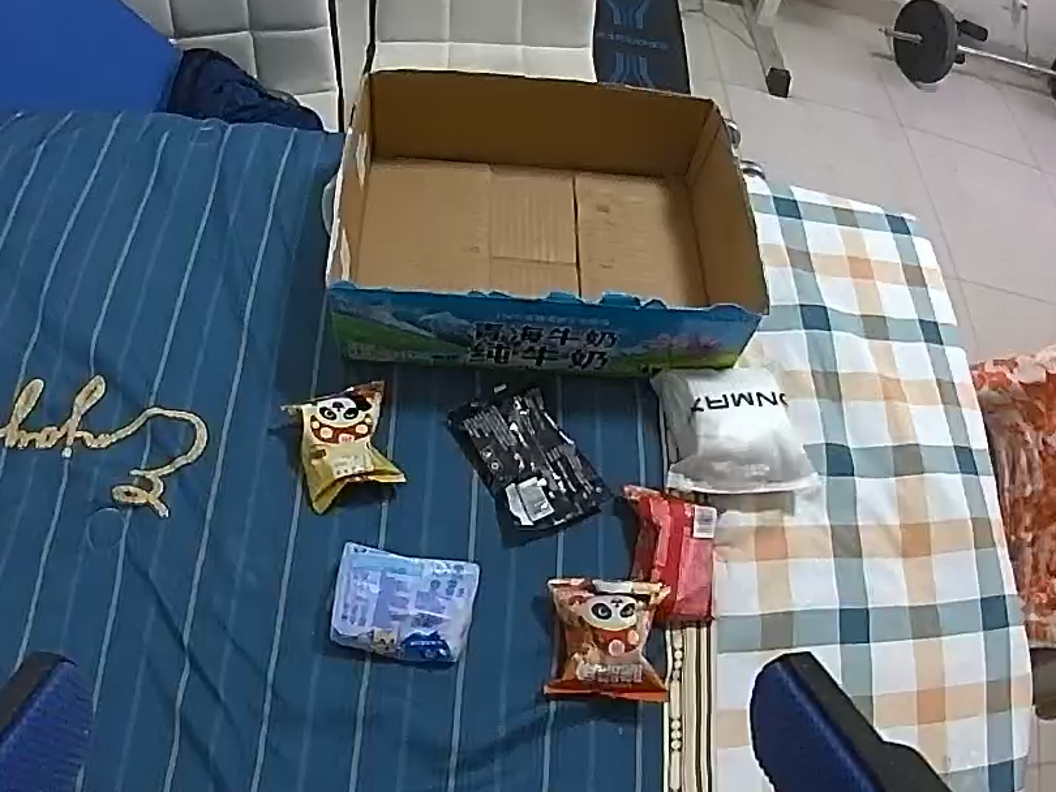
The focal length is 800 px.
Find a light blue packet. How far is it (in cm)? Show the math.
Position in the image: (402, 605)
Edges: (332, 596), (471, 618)
Apparent span = sqrt((471 - 332)^2 + (618 - 596)^2) = 141 px
Actual span ≈ 9.7 cm
Distance = focal length * actual span / apparent span = 800 * 9.7 / 141 = 55.0 cm
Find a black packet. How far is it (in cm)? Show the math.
Position in the image: (529, 460)
Edges: (491, 396), (569, 525)
Apparent span = sqrt((569 - 491)^2 + (525 - 396)^2) = 151 px
Actual span ≈ 12.0 cm
Distance = focal length * actual span / apparent span = 800 * 12.0 / 151 = 63.6 cm
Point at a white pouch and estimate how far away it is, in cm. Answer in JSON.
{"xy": [734, 430], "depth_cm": 58.0}
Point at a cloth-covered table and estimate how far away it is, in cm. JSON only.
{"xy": [99, 321], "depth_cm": 66.7}
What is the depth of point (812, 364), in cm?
66.6
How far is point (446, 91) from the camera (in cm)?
69.6
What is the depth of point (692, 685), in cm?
54.0
